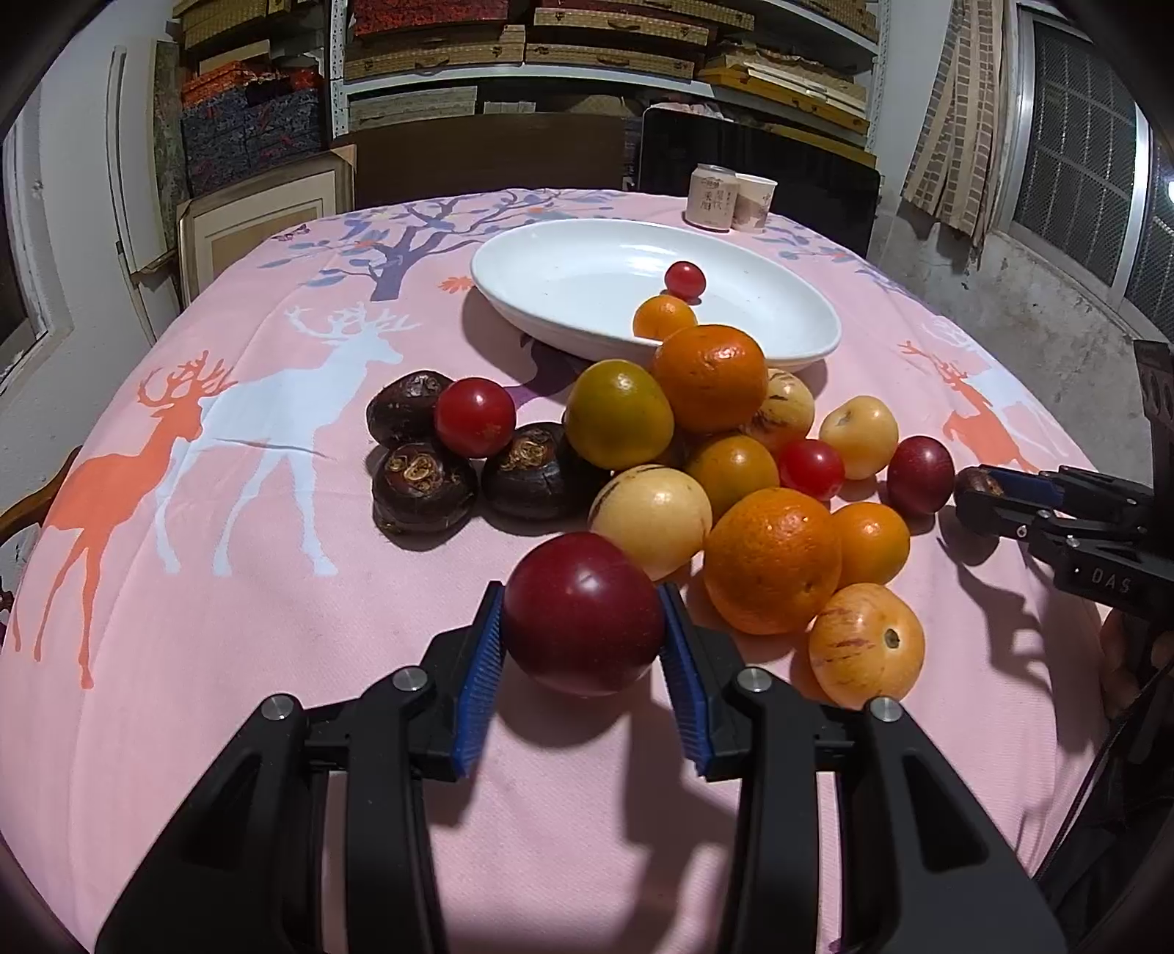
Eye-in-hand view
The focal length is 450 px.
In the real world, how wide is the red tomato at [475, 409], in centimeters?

Approximately 2.9 centimeters.

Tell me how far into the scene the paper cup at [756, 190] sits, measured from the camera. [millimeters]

Estimated at 491 millimeters.

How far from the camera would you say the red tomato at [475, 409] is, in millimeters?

I'd say 151 millimeters.

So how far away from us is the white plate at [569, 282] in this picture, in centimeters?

It's 32.0 centimeters away.

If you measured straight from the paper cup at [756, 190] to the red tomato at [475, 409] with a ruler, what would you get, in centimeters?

57.9 centimeters or so.

